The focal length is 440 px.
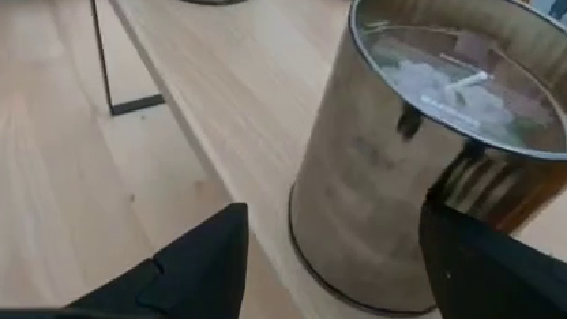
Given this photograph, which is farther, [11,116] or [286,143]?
[11,116]

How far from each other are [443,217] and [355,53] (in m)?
0.044

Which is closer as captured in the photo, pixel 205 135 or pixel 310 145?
pixel 310 145

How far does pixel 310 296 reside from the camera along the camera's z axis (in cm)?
15.7

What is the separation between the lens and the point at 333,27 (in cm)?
26.6

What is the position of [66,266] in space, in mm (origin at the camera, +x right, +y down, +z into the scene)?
(-145, 71, 298)

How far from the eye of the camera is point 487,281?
0.077m

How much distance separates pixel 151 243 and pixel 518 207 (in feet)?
0.867

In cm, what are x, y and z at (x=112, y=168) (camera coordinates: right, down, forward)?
(-13.6, 0.7, 35.3)

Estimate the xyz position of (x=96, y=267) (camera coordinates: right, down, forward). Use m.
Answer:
(-0.126, 0.073, 0.301)

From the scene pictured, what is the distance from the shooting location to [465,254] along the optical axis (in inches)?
3.28

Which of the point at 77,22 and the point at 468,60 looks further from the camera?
the point at 77,22

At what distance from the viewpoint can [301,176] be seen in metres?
0.157

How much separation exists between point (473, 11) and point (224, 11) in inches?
6.32

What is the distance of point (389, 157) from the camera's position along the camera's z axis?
109mm

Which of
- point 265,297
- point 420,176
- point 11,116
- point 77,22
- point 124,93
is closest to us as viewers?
point 420,176

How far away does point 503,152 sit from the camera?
0.093 metres

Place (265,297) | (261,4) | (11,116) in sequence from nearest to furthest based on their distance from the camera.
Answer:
(261,4)
(265,297)
(11,116)

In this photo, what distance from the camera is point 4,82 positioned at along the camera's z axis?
391 mm

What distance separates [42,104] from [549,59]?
1.262 ft

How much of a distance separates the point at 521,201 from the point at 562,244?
10.7cm

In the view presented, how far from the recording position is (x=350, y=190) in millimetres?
125

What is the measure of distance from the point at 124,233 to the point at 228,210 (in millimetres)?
245
